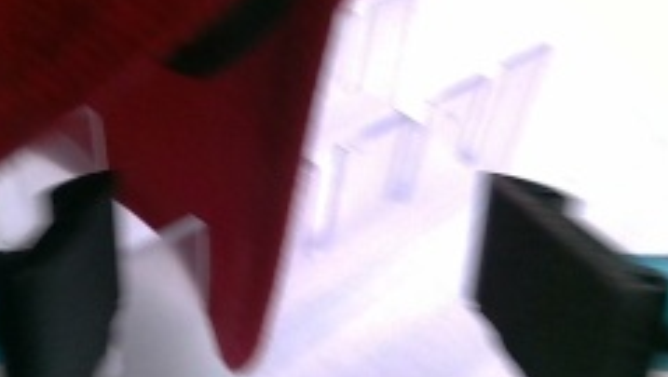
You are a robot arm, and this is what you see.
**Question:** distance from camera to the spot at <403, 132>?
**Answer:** 8.1 inches

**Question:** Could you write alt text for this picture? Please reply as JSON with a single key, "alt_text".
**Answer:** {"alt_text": "Blurry wrist-camera view of a dark red item between two black gripper fingers, with faint pale outlines on a bright white background"}

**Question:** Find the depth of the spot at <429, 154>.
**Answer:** 8.9 inches

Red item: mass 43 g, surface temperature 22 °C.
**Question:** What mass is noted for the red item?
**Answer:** The red item's noted mass is 43 g.

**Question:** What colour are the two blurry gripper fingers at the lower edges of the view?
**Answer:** Black

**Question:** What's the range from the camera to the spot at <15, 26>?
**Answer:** 3.1 inches

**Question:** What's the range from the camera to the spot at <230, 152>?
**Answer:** 5.2 inches

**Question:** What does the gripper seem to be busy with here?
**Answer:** Possibly handling a red item

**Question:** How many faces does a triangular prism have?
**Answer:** Five

